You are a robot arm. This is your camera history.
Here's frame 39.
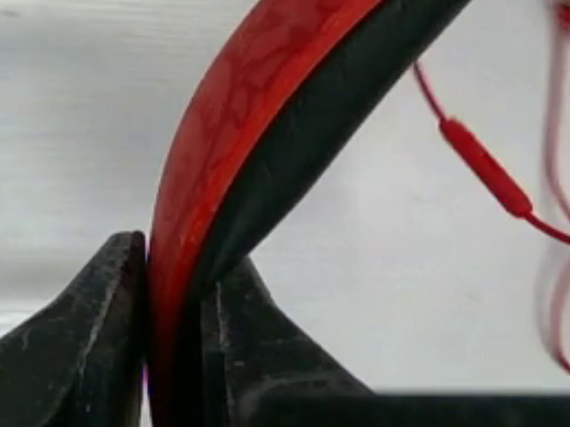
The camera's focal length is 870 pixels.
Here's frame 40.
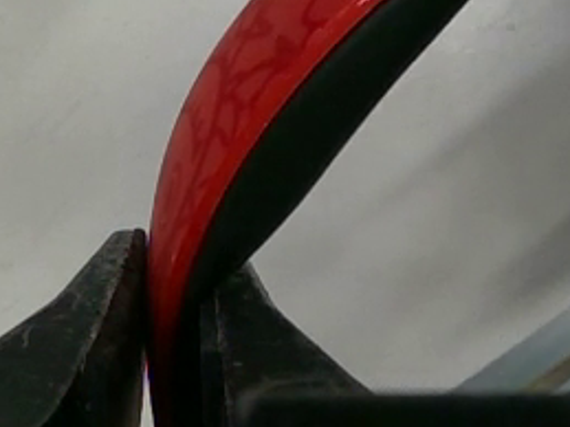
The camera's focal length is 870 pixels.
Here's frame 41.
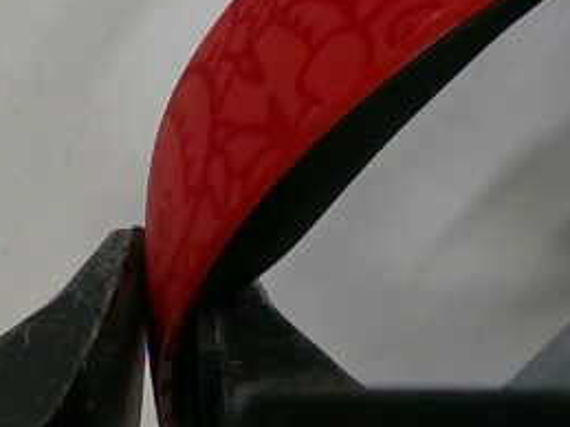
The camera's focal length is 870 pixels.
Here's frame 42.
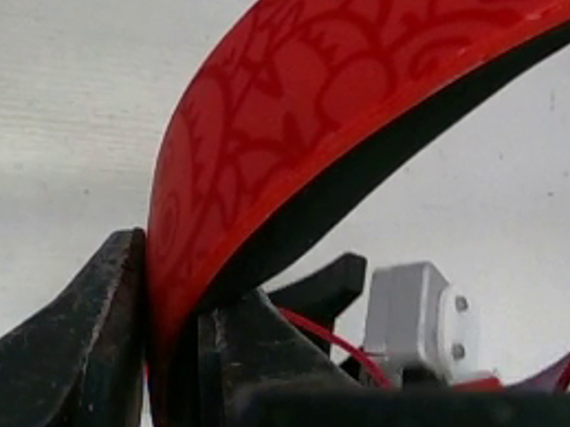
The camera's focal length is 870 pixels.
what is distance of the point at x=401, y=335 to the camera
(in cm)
33 cm
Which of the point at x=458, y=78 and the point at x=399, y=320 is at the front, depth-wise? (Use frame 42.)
the point at x=458, y=78
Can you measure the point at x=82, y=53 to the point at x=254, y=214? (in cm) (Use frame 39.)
19 cm
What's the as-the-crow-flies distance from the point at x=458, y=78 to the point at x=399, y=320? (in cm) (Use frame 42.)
25 cm
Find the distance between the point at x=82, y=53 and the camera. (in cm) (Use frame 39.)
28 cm
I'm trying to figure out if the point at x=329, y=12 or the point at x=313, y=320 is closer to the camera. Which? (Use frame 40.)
the point at x=329, y=12
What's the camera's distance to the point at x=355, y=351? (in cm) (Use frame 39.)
36 cm
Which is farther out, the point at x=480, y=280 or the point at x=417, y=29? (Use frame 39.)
the point at x=480, y=280
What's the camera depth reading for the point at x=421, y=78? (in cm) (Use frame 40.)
25 cm
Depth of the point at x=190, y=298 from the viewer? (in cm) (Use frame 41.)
10 cm
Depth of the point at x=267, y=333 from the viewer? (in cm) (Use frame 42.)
10 cm
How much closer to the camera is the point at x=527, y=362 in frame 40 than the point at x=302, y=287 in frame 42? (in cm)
12 cm
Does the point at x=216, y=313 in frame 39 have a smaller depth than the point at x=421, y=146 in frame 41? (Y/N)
Y
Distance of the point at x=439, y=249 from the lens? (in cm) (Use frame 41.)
26 cm
